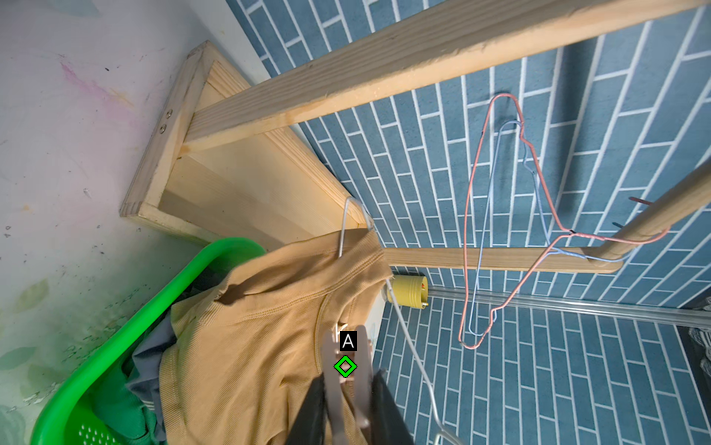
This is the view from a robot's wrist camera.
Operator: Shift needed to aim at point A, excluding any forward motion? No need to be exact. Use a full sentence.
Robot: The alignment correction needed for point A in the end effector's frame is 1 mm to the left and 11 mm up.
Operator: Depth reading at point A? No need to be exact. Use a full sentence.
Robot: From where the picture was taken, point A is about 87 mm away.
